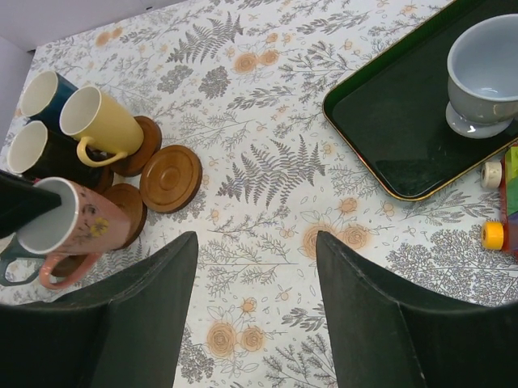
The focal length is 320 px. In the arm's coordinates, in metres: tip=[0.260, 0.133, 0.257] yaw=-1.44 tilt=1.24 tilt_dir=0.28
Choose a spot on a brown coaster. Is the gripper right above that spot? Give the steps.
Brown coaster: pixel (132, 165)
Where the gripper would land: (340, 280)
Gap right in the picture ≈ -0.321 m
Gap up in the picture ≈ 0.191 m
Picture right, in the arm's axes = (cos(yaw), sin(yaw)) = (cos(-1.44), sin(-1.44)) = (0.130, -0.991)
Picture up, in the arm's axes = (-sin(yaw), cos(yaw)) = (0.991, 0.130)
Move = gap right × picture right + gap up × picture up = -0.321 × (0.130, -0.991) + 0.191 × (0.991, 0.130) = (0.148, 0.343) m
Target = tip + move = (0.260, 0.133) + (0.148, 0.343) = (0.408, 0.476) m
Length of the move = √(0.148² + 0.343²) = 0.374 m
Lined up (within 0.02 m)? 0.374 ≥ 0.02, so no
